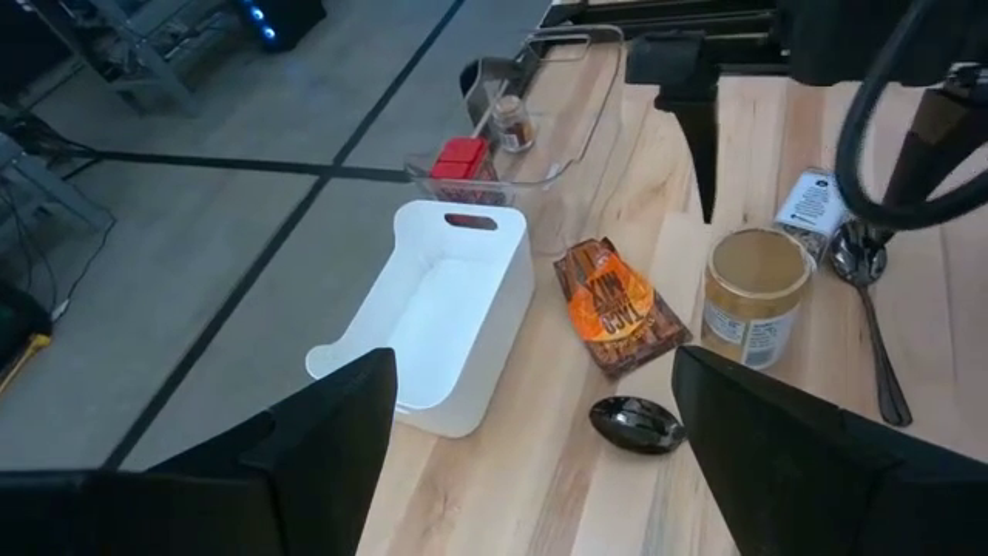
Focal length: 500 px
Operator: Edge to edge, how wide is the orange snack packet?
(A) 18 mm
(B) 9 mm
(C) 37 mm
(D) 77 mm
Robot: D
Operator: Compare the seasoning bottle at (x=513, y=121) with the orange snack packet: which one is closer to the camera?
(A) the orange snack packet
(B) the seasoning bottle
Robot: A
Operator: Roughly how long would you say the orange snack packet is?
(A) 118 mm
(B) 254 mm
Robot: A
